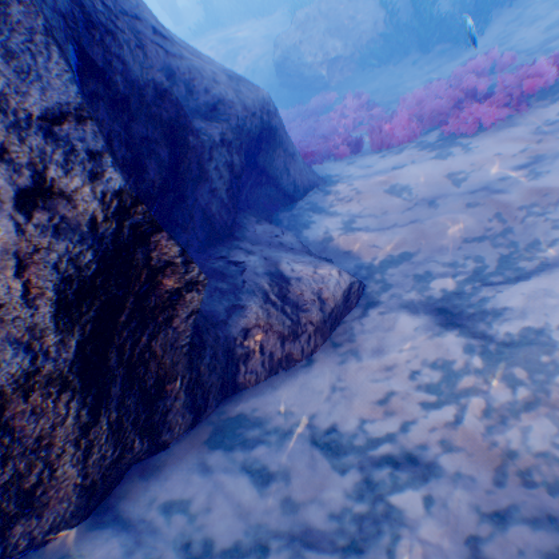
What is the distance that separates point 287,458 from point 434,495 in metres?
1.17

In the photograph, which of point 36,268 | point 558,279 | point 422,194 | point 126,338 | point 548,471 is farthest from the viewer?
point 422,194

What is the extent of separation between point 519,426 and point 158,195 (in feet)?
12.1

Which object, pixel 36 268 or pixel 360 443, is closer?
pixel 36 268

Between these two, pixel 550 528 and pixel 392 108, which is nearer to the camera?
pixel 550 528

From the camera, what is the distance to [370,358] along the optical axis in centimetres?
434

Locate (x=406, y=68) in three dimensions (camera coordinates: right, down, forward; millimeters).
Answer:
(4216, -6940, 14009)

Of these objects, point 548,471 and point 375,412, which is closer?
point 548,471

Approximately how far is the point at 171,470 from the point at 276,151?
4.80m

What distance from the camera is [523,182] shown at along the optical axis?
567 centimetres

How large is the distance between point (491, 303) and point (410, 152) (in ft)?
13.5

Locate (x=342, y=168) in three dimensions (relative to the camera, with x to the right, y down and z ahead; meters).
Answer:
(1.19, -2.06, 7.96)

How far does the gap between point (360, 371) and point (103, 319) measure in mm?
2562

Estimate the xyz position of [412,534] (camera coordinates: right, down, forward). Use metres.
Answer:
(0.95, 1.81, 2.94)

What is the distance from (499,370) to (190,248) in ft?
11.1

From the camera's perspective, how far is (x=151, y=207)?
3.83 metres

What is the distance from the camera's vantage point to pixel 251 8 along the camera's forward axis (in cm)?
2476

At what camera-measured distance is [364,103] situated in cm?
1252

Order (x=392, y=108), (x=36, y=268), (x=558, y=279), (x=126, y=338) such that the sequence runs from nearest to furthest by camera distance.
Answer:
1. (x=36, y=268)
2. (x=126, y=338)
3. (x=558, y=279)
4. (x=392, y=108)

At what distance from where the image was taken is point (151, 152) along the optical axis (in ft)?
13.0

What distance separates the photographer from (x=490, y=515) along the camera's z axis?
2982 millimetres

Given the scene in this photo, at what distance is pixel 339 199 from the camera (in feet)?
22.4

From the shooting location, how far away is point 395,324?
4.64m
